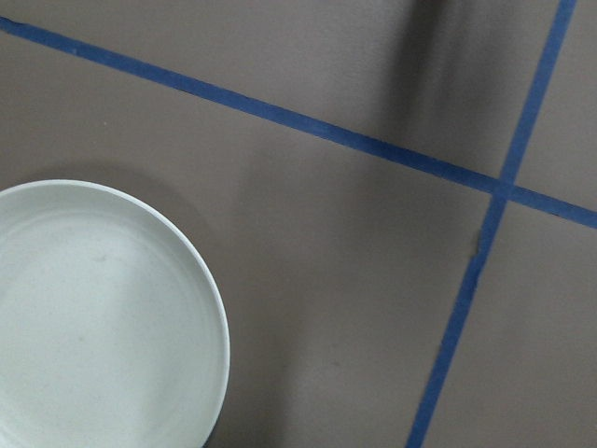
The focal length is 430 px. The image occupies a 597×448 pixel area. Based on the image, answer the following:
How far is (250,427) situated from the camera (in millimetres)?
280

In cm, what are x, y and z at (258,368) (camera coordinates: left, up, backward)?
(2.6, -9.4, -27.8)

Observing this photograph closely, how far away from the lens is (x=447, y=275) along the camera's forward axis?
27.0 centimetres

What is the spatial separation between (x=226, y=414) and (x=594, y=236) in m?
0.26

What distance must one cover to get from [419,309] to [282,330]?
88 mm

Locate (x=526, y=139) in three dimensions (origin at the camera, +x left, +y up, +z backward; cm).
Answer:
(-14.0, 5.1, -26.5)

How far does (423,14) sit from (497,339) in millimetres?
208

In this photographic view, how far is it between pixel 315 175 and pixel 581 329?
0.629ft

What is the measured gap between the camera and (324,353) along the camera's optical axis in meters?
0.28

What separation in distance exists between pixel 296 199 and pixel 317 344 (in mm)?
94

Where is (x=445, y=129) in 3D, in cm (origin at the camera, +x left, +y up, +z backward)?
(-9.1, 5.8, -26.7)

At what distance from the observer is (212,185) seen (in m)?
0.28

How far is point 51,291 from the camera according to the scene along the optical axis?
0.28 metres

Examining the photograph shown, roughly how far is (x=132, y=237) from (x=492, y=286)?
227mm

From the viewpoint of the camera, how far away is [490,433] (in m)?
0.27

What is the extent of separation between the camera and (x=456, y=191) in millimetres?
268

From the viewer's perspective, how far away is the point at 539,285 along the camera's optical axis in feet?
0.88

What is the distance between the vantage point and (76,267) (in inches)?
10.77
